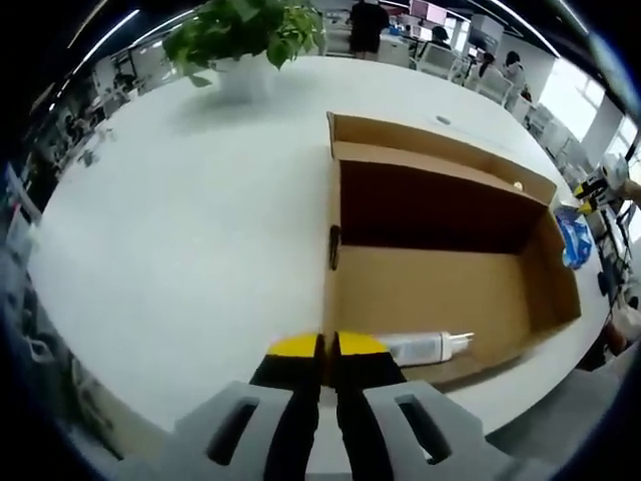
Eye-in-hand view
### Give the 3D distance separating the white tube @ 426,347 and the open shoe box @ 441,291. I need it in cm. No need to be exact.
7

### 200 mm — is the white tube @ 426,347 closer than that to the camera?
yes

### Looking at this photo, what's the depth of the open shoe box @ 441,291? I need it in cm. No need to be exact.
19

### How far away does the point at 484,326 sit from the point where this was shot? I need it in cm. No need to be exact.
17

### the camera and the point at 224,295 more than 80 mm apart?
yes

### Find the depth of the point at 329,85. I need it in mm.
461

